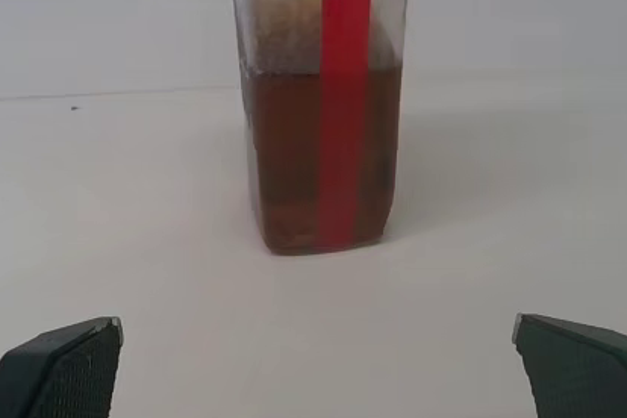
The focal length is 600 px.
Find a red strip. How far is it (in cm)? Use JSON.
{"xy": [343, 47], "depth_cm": 15.5}
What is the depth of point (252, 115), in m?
0.167
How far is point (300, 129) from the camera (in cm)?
16.7
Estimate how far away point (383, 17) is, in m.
0.151
